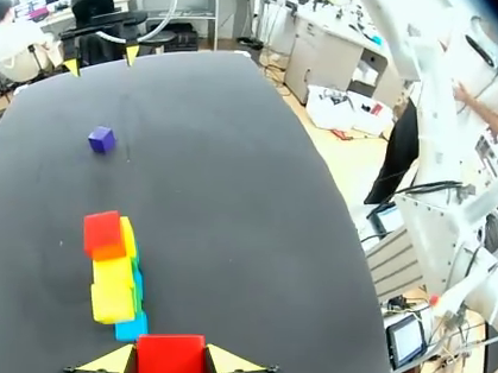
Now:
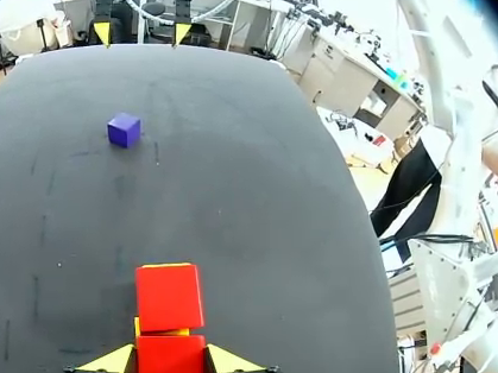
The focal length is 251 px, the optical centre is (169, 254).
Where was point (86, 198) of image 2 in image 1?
[75, 198]
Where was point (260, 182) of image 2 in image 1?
[216, 163]
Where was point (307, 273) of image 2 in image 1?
[262, 233]
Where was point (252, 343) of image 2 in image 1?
[210, 295]
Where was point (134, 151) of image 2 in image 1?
[112, 156]
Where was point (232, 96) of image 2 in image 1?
[194, 94]
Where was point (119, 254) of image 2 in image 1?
hidden
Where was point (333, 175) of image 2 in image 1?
[293, 146]
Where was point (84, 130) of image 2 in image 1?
[72, 145]
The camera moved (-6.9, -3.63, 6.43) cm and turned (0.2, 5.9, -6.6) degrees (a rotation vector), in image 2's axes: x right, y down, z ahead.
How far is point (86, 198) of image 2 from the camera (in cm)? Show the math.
Match in image 1: (75, 198)
Lens distortion: too large to triangulate
Estimated depth ≈ 26.7 cm
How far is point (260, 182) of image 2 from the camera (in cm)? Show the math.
Match in image 1: (216, 163)
Lens distortion: too large to triangulate
Estimated depth ≈ 30.3 cm
